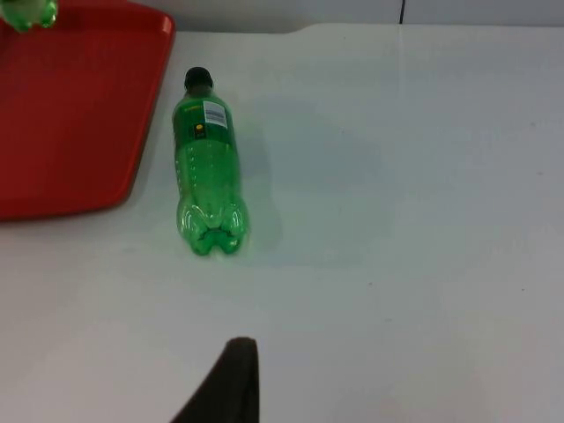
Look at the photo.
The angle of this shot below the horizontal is 49°.
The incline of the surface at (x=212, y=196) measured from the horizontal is 17°.
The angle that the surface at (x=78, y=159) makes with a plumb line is 89°.
